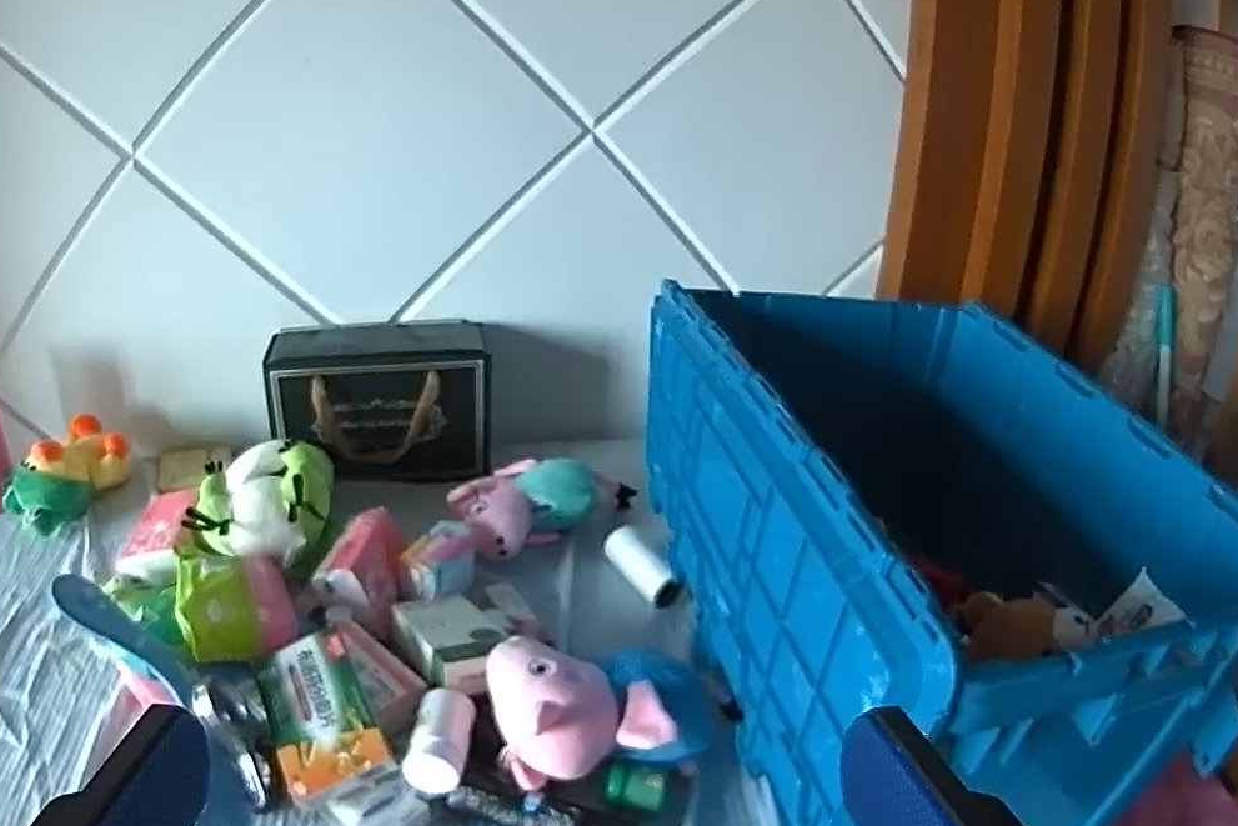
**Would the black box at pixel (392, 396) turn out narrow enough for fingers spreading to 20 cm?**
no

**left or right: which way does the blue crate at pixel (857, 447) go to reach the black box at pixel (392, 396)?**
left

